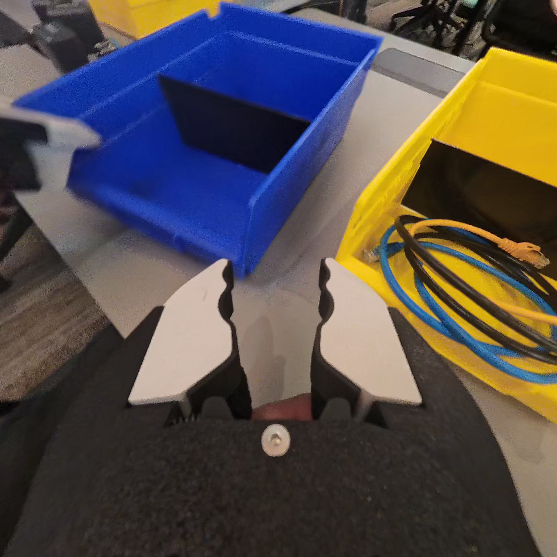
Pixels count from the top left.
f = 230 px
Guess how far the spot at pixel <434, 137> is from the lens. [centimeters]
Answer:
Depth: 21.6 cm.
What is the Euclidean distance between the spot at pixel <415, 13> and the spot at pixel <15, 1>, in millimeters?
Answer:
I'd say 2988 mm.
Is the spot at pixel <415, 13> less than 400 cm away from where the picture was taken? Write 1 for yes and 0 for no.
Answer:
1
